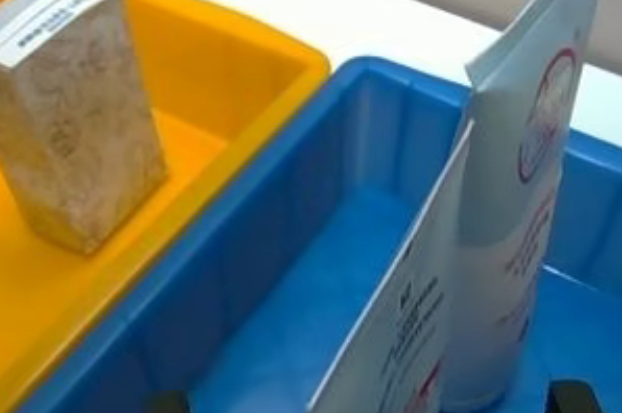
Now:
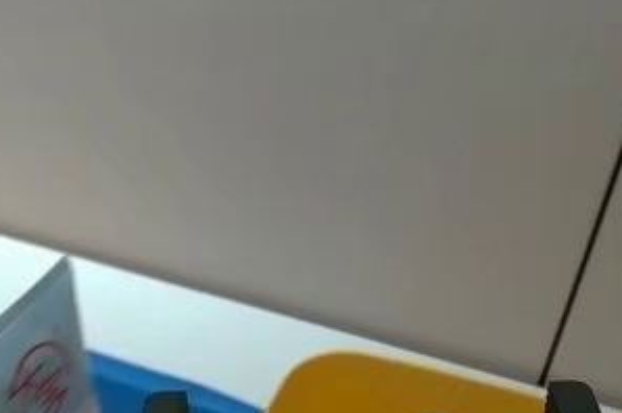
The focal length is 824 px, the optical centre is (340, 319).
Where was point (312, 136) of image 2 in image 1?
out of view
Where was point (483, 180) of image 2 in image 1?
out of view
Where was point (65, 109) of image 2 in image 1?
out of view
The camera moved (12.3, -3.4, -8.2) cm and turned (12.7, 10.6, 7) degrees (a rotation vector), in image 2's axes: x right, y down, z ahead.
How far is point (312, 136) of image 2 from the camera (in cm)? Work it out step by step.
Match in image 1: out of view, so can't triangulate
Depth ≈ 47.4 cm
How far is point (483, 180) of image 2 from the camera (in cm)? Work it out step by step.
Match in image 1: out of view, so can't triangulate
Depth ≈ 45.8 cm
